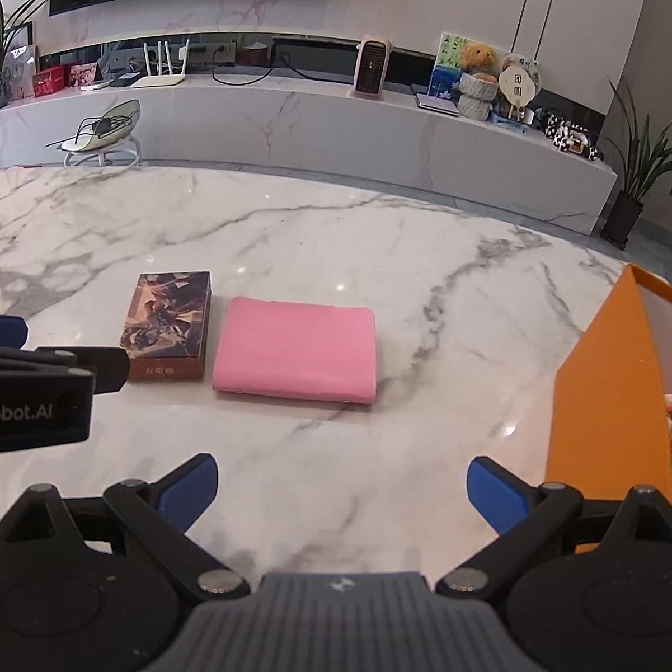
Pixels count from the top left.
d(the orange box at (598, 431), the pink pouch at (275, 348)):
199 millimetres
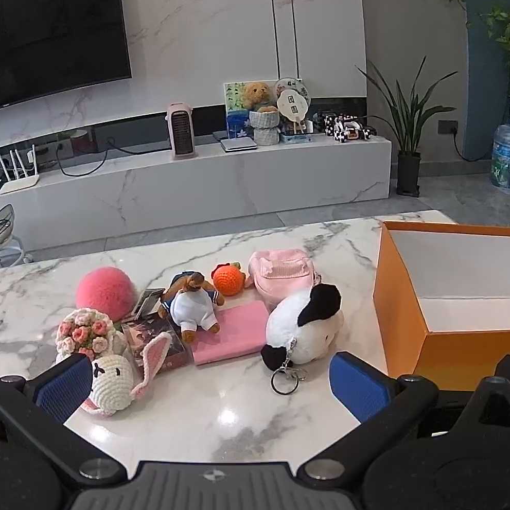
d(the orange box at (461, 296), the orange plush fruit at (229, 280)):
337 millimetres
